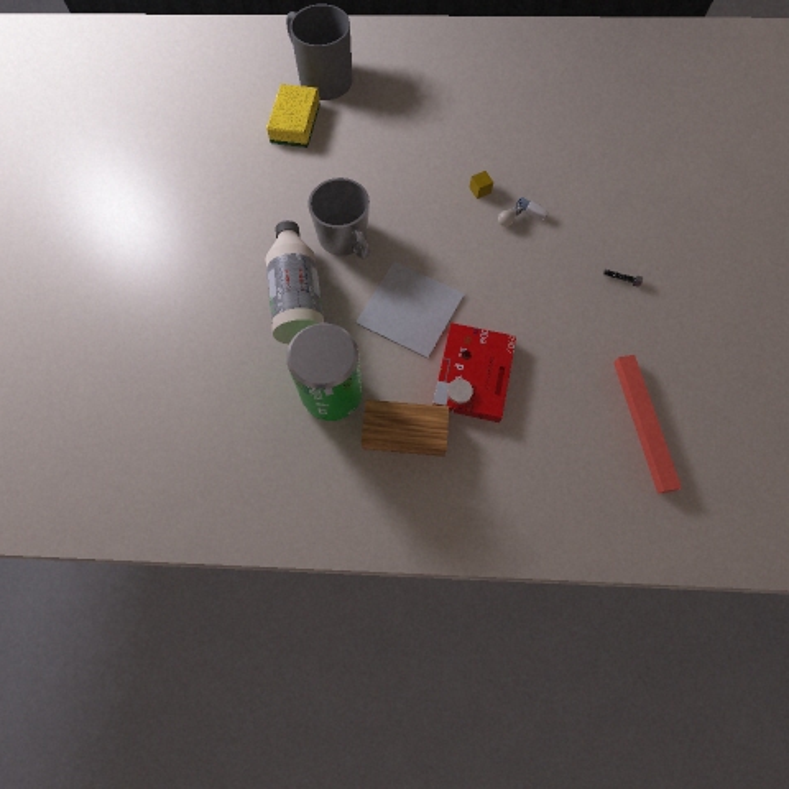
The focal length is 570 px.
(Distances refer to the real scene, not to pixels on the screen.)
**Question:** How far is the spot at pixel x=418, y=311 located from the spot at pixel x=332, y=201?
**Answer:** 18.7 cm

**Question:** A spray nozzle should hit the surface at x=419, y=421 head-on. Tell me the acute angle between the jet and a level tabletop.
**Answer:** 90°

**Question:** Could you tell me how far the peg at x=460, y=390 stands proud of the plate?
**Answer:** 0.7 cm

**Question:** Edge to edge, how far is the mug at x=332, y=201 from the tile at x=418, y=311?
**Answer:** 3.3 cm

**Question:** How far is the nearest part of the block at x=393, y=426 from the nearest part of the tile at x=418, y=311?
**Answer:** 7.0 cm

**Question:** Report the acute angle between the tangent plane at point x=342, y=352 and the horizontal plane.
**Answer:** 0°

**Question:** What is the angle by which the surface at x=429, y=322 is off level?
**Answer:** 0°

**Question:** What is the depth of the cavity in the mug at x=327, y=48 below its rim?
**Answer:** 8.5 cm

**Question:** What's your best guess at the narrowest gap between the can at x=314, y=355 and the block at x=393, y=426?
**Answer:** 0.9 cm

